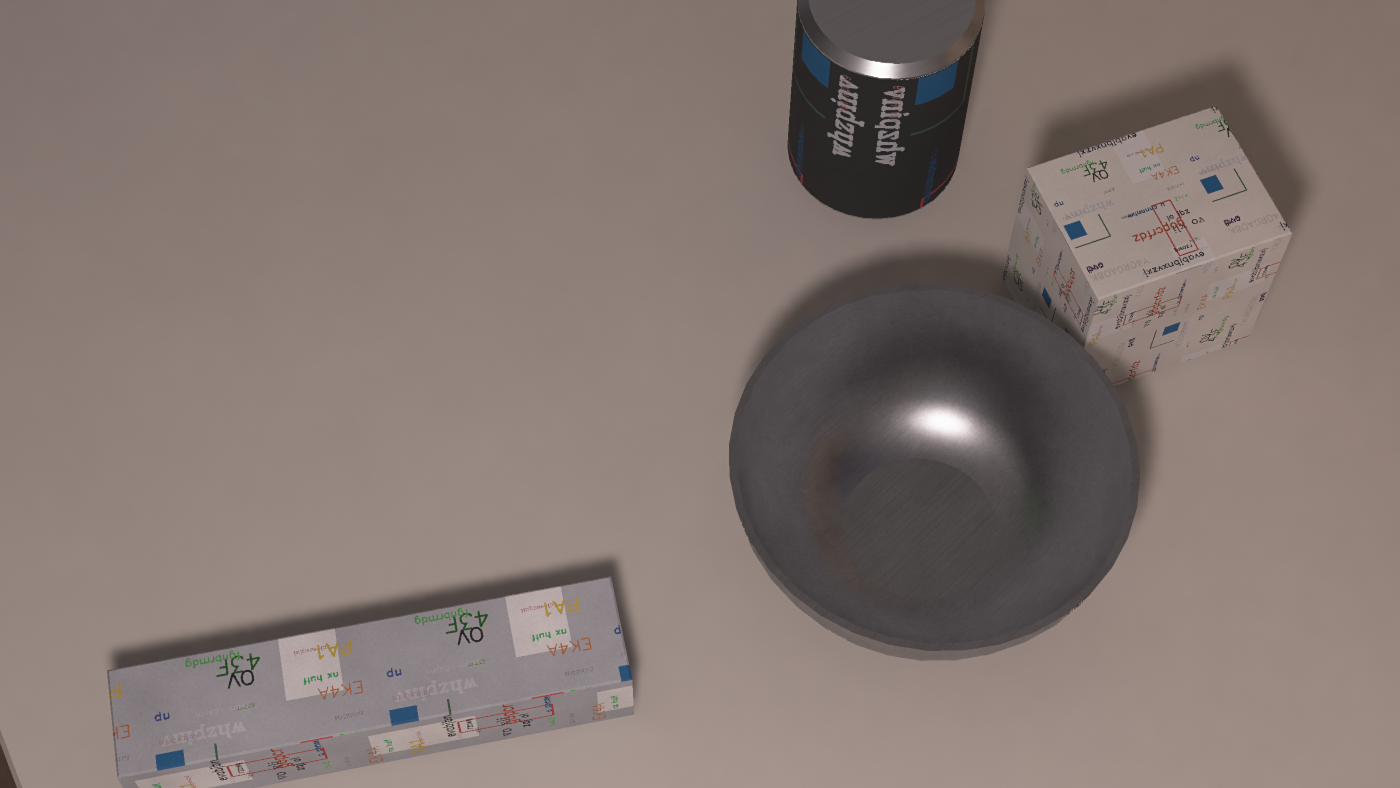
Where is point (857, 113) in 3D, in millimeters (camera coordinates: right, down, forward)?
(63, -112, 953)

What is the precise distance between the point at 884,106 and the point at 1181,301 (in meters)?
0.14

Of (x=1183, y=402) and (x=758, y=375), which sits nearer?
(x=758, y=375)

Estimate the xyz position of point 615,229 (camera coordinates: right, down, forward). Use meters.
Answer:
(-0.036, -0.070, 1.020)

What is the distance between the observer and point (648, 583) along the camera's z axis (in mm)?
943

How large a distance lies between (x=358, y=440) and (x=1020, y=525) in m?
0.27

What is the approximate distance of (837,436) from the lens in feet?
3.15

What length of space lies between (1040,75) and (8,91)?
0.45 metres

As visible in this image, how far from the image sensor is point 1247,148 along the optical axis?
1.04 metres

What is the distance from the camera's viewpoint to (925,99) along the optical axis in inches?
37.20

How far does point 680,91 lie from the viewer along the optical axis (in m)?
1.05

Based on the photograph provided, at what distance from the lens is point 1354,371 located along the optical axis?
0.99 m

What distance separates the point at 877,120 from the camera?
954mm

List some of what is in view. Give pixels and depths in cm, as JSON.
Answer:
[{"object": "bowl", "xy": [933, 471], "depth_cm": 96.2}]

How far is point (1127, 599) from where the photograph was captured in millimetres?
941

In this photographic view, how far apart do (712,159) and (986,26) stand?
0.14 meters

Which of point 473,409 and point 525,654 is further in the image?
point 473,409

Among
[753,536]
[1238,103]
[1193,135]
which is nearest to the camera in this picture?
[753,536]
